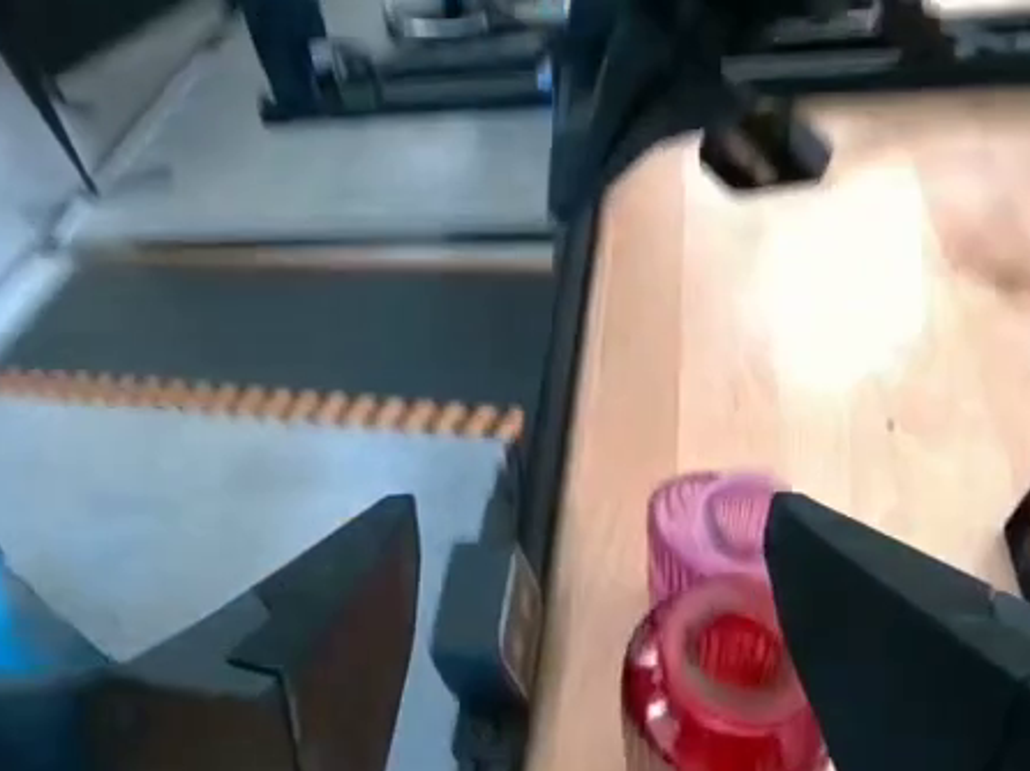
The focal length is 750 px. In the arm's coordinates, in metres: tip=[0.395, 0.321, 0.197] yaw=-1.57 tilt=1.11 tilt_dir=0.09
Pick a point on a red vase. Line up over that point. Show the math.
Red vase: pixel (724, 691)
Where the gripper would land: (624, 731)
Offset right in the image ≈ 0.021 m
Offset up in the image ≈ 0.001 m
Image right, in the arm's axes = (cos(yaw), sin(yaw)) = (cos(-1.57), sin(-1.57)) = (0.001, -1.000)
Image up, in the arm's axes = (-sin(yaw), cos(yaw)) = (1.000, 0.001)
Move = offset right * image right + offset up * image up = 0.021 * (0.001, -1.000) + 0.001 * (1.000, 0.001) = (0.001, -0.021) m
New position = tip + move = (0.395, 0.321) + (0.001, -0.021) = (0.396, 0.300) m
Distance to move = sqrt(0.001^2 + (-0.021)^2) = 0.021 m
Lined up before the move (within 0.02 m)? 0.021 >= 0.02, so no
